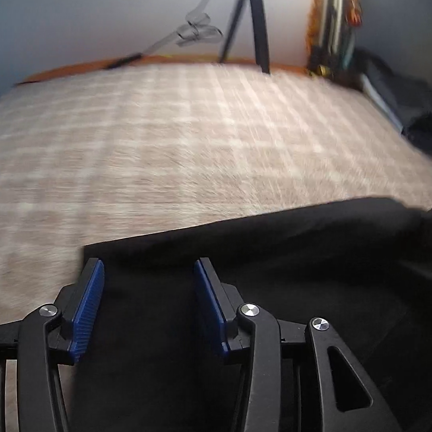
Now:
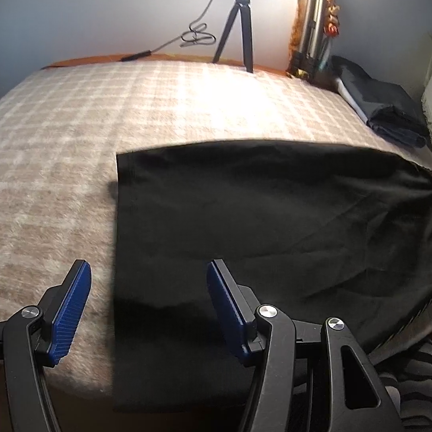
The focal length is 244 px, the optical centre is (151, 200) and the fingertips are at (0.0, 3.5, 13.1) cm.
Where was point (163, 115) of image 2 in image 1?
[162, 137]
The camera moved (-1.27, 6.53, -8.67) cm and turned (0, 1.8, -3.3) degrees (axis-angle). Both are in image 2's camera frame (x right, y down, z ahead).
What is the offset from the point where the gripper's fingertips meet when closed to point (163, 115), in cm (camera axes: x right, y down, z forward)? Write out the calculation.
Same point in image 1: (162, 137)
Lens distortion: too large to triangulate
Depth ~ 28.8 cm
Right of the camera ~ 1.4 cm
Down from the camera ~ -10.6 cm
Offset = (right, down, depth) - fingertips = (1.4, -10.6, 28.8) - (0.0, 3.5, 13.1) = (1.4, -14.1, 15.7) cm
Between the fingers? no
